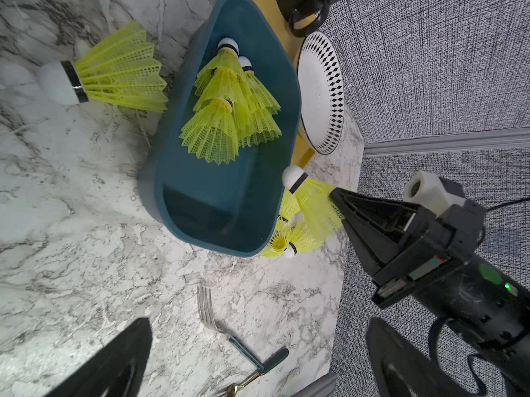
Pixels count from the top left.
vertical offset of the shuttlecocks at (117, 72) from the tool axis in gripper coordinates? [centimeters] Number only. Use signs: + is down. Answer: -9.4
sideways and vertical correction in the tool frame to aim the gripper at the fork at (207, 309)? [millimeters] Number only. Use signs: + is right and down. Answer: -61, 158
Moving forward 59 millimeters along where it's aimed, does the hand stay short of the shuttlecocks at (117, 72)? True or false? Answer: True.
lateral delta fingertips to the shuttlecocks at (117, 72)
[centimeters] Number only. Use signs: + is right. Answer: -10.2
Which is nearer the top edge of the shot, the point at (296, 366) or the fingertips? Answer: The fingertips.
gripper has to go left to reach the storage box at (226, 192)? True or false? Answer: True.
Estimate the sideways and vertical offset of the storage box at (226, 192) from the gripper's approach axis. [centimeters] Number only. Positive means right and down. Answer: -3.8, 3.7
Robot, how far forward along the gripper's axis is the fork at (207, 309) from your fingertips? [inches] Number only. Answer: 5.4
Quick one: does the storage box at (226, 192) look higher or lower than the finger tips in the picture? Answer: Higher.
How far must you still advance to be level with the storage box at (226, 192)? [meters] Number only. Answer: 0.214
